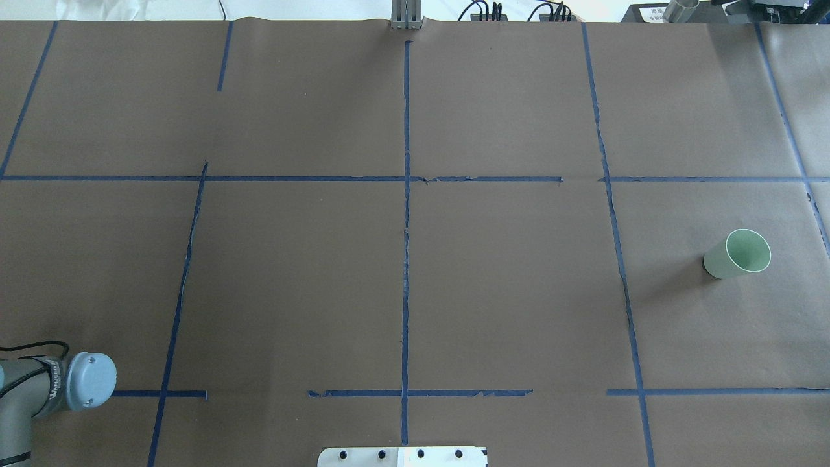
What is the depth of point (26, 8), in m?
1.171
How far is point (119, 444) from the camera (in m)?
0.722
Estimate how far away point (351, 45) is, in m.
1.020
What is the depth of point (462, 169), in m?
0.903
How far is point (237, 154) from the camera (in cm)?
91.2
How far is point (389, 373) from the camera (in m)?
0.766
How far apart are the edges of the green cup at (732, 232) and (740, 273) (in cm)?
7.7
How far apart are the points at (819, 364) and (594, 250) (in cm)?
41.6
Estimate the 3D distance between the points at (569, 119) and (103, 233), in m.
0.943
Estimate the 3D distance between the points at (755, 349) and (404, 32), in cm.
92.7
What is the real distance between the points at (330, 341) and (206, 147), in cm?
47.8
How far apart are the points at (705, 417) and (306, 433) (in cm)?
65.4
